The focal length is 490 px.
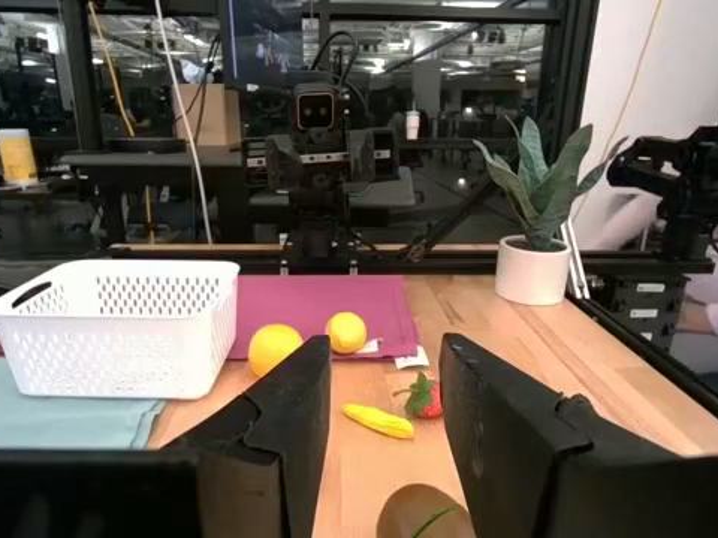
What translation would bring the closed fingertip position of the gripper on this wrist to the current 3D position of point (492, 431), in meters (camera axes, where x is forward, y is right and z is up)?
(-0.032, 0.015, -0.006)

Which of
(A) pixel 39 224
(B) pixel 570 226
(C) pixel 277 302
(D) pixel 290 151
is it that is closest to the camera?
(D) pixel 290 151

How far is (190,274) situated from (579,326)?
459 mm

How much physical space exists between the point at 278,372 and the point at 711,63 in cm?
210.4

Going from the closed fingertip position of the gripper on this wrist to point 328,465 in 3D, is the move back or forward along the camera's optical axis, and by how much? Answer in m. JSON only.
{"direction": "forward", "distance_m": 0.238}

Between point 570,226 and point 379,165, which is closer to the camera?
point 379,165

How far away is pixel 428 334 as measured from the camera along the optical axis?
559 millimetres

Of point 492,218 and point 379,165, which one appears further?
point 492,218

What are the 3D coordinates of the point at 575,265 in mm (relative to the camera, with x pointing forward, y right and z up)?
(680, 300, 5)

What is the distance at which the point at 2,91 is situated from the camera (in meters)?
2.976

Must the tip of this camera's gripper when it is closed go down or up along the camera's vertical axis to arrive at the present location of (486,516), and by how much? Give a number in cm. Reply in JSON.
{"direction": "down", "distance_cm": 2.1}

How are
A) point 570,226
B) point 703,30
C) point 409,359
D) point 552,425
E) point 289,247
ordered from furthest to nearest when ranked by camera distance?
point 703,30 → point 289,247 → point 570,226 → point 409,359 → point 552,425

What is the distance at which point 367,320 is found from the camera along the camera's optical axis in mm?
578

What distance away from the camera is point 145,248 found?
2.674ft

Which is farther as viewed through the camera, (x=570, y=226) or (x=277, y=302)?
(x=570, y=226)

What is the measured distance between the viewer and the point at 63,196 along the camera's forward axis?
1692mm

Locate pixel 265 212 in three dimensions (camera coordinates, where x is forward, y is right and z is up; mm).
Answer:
(1026, -199, 119)

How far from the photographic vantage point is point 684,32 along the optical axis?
1.632 m

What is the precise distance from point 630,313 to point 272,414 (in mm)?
852

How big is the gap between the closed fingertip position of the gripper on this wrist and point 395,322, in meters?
0.469

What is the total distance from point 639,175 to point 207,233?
830 mm

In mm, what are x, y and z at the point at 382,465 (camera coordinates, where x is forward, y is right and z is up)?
(349, 17, -142)

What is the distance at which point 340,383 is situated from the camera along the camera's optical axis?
0.454 metres

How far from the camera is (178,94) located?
1.104m

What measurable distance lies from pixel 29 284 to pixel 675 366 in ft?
2.092

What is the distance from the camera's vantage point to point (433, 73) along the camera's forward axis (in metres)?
2.902

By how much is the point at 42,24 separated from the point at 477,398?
3816 mm
